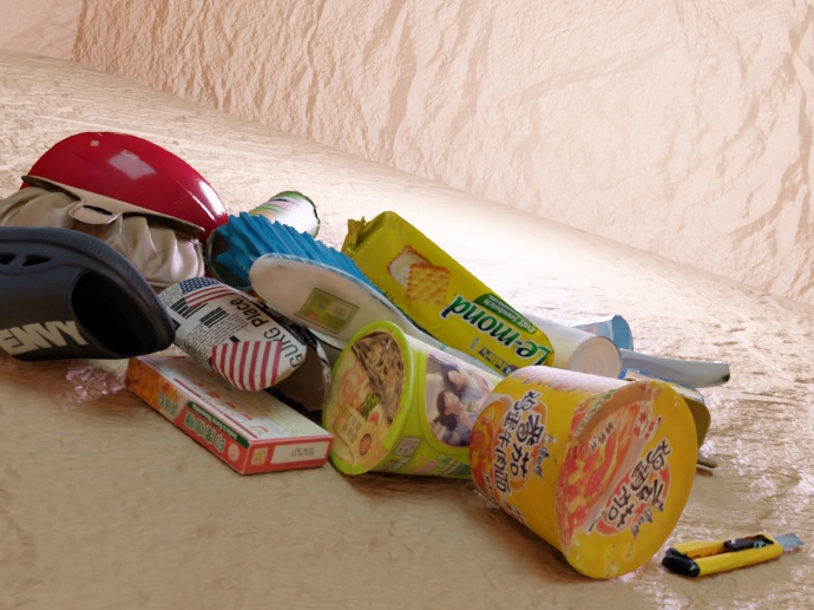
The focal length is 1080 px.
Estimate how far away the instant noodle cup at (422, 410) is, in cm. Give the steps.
Edge pixels: (331, 379), (501, 379)
Physical size across the view ≈ 12.6 cm
Apparent size = 501 − 331 = 170 px
Depth = focal length × physical size ÷ apparent size = 1080 × 12.6 ÷ 170 = 80.0 cm
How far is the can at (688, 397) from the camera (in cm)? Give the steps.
Edge pixels: (623, 369), (704, 441)
Physical size across the view ≈ 11.1 cm
Apparent size = √((704 − 623)² + (441 − 369)²) = 108 px
Depth = focal length × physical size ÷ apparent size = 1080 × 11.1 ÷ 108 = 111.0 cm
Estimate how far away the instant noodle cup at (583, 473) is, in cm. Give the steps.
Edge pixels: (469, 469), (696, 469)
Physical size across the view ≈ 16.0 cm
Apparent size = 696 − 469 = 227 px
Depth = focal length × physical size ÷ apparent size = 1080 × 16.0 ÷ 227 = 76.1 cm
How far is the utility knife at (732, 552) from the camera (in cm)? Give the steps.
Edge pixels: (661, 561), (803, 544)
Physical size across the view ≈ 11.1 cm
Apparent size = √((803 − 661)² + (561 − 544)²) = 143 px
Depth = focal length × physical size ÷ apparent size = 1080 × 11.1 ÷ 143 = 83.8 cm
